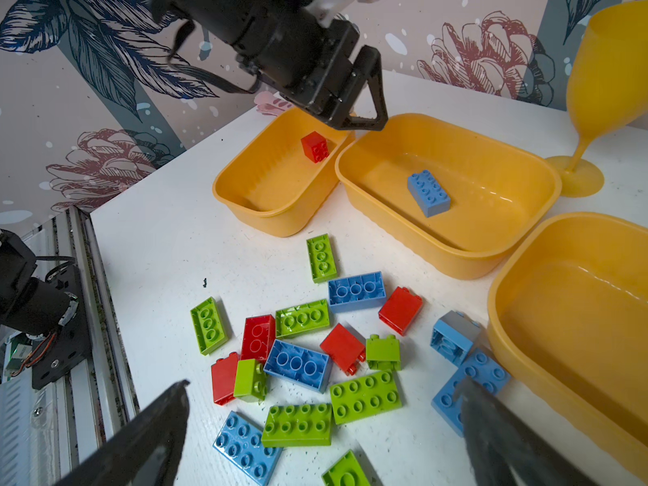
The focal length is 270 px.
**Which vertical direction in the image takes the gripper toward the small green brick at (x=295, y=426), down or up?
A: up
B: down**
B

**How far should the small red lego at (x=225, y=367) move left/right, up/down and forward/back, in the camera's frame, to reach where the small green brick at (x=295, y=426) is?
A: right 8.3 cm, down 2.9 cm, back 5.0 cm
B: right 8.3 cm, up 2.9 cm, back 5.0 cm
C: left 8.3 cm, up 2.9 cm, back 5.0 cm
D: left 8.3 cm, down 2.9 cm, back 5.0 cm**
A

